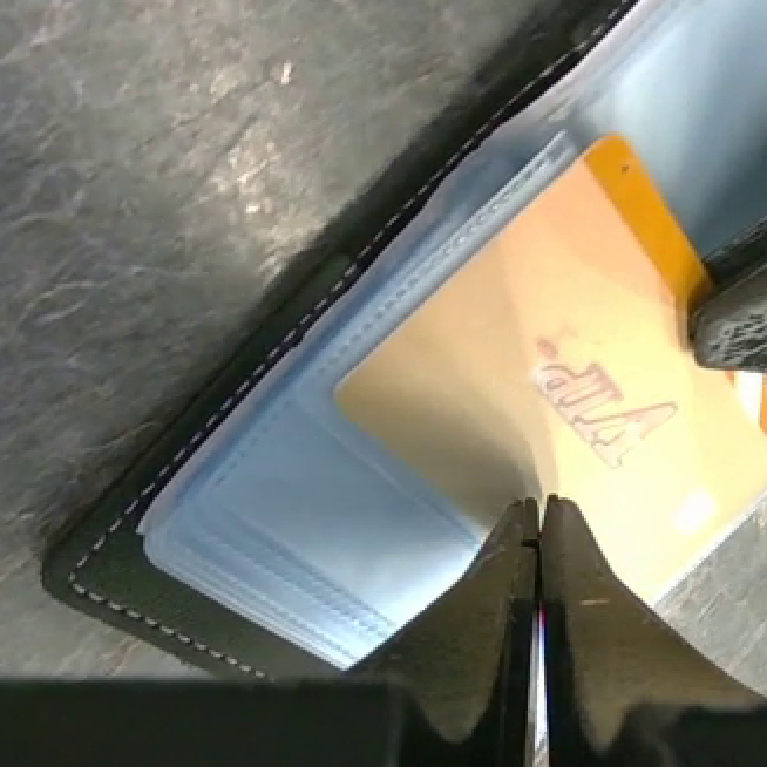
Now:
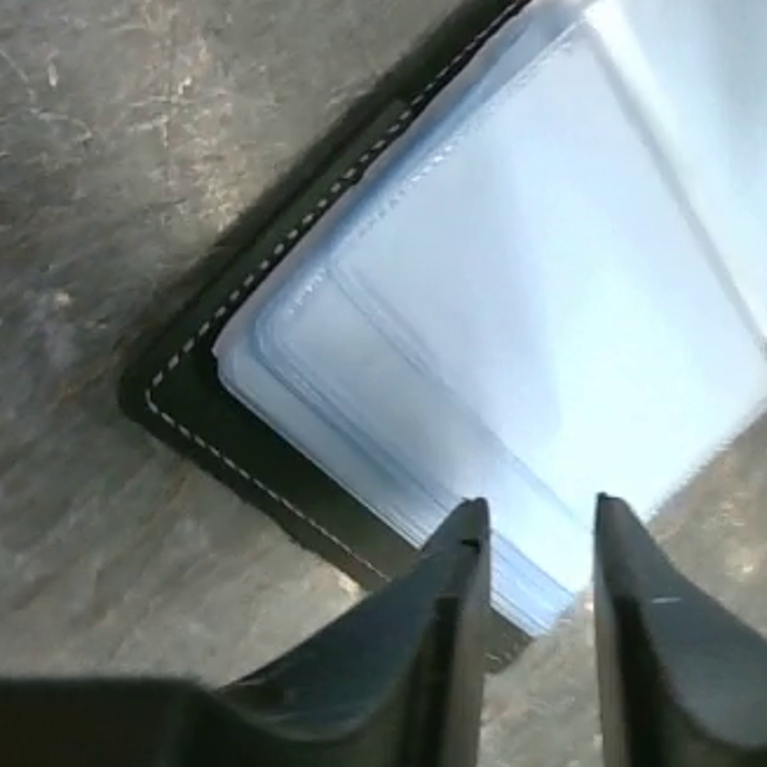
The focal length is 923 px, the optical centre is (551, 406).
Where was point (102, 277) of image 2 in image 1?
[20, 469]
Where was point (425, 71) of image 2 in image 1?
[371, 218]
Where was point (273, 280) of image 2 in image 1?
[203, 452]
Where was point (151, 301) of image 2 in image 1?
[76, 485]
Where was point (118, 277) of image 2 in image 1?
[38, 467]
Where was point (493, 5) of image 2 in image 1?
[446, 141]
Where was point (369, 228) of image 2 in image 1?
[308, 398]
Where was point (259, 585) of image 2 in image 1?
hidden
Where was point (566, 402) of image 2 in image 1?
hidden
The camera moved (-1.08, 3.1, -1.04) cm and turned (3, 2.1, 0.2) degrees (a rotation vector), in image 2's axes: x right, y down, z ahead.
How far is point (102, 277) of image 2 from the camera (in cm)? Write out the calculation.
In image 1: (20, 469)
Lens distortion: small
With the camera's turn undone = (20, 469) rotated by (-3, -2.1, -0.2) degrees = (-29, 522)
Disparity in y = 522 − 277 = 245 px
Pixels from centre = 522 − 406 = 116 px
Depth = (focal length × move down − pixels from centre × move ahead) / disparity = (923 × 3.1 − 116 × (-1.04)) / 245 = (2861.3 − (-120.64)) / 245 = 2981.94 / 245 = 12.2 cm
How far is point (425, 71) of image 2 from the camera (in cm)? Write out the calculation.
In image 1: (371, 218)
Lens distortion: small
With the camera's turn undone = (371, 218) rotated by (-3, -2.1, -0.2) degrees = (337, 267)
Disparity in y = 267 − 71 = 196 px
Pixels from centre = 267 − 406 = -139 px
Depth = (focal length × move down − pixels from centre × move ahead) / disparity = (923 × 3.1 − (-139) × (-1.04)) / 196 = (2861.3 − 144.56) / 196 = 2716.74 / 196 = 13.9 cm
